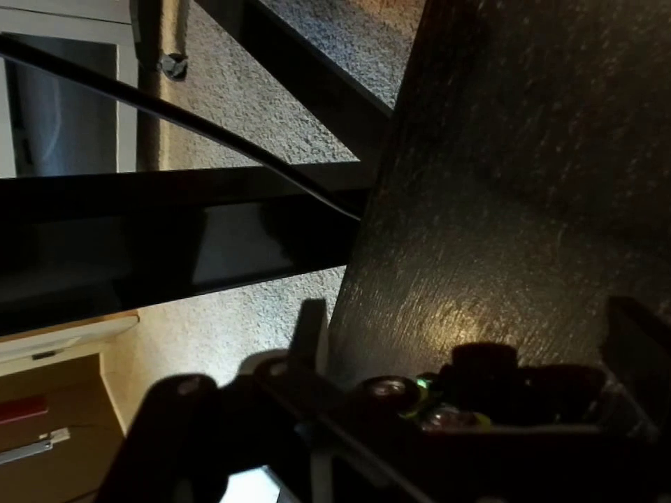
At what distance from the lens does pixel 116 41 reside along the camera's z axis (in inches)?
56.40

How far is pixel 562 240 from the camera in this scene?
0.624ft

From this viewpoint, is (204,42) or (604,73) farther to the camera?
(204,42)

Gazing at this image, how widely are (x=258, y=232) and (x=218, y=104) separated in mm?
954

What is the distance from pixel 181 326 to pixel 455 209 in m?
1.635

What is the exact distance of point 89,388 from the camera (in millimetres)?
2591

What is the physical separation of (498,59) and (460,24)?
0.082 feet

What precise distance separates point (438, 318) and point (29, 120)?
66.61 inches

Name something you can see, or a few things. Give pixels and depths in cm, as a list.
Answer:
- toy car (486,391): 23.0 cm

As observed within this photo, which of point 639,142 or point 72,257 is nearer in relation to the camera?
point 639,142

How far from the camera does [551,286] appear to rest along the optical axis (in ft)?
0.647

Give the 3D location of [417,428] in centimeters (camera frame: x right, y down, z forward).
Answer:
(1.4, 3.1, 8.8)

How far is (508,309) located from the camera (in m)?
0.215

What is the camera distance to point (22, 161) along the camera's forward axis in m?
1.637

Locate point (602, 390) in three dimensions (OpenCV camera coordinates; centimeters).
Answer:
(10.0, 5.2, 18.6)

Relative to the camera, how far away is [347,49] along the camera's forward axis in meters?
0.860

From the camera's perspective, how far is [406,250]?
0.849ft

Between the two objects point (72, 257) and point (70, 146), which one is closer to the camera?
point (72, 257)
